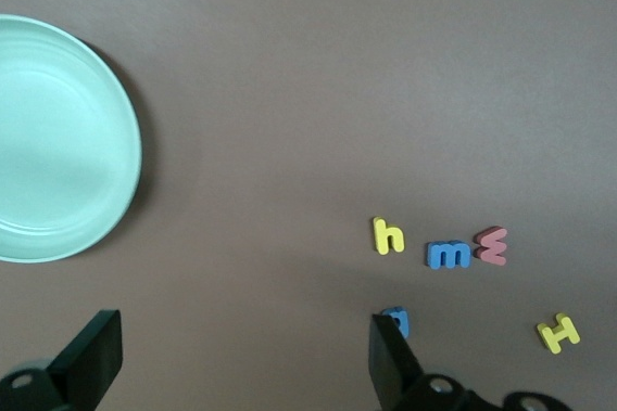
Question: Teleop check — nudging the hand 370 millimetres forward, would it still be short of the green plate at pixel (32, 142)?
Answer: No

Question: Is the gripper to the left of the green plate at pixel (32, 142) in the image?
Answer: No

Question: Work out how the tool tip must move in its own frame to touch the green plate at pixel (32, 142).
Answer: Left by 194 millimetres; up by 73 millimetres; forward by 197 millimetres

